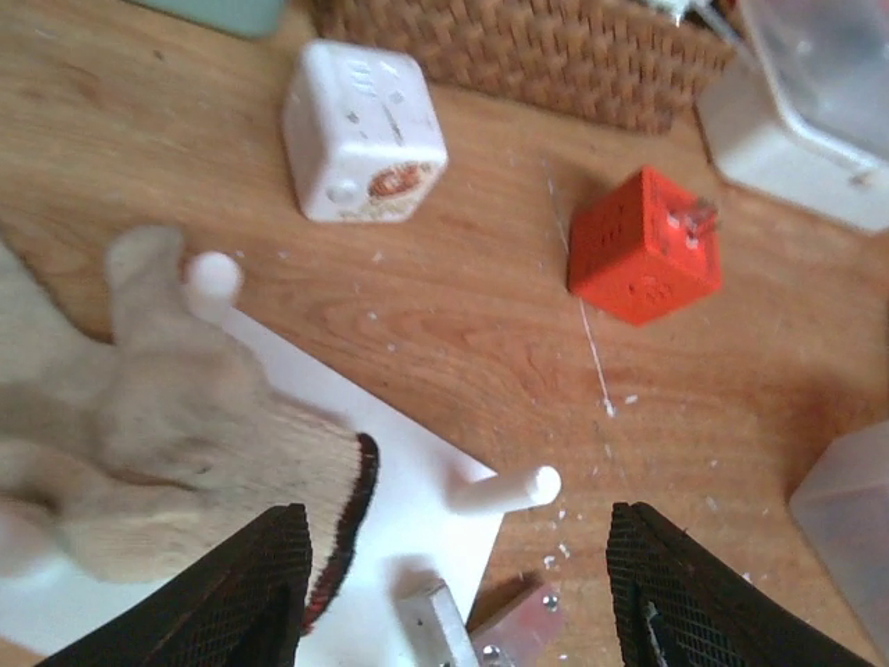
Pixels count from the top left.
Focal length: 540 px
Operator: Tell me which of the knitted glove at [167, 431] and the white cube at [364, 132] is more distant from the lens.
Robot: The white cube
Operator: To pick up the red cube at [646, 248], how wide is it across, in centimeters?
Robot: 9.2 centimeters
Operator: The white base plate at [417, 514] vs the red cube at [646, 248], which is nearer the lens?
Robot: The white base plate
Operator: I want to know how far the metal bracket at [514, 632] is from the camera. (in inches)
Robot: 8.6 inches
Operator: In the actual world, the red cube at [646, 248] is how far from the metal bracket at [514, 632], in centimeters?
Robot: 18.8 centimeters
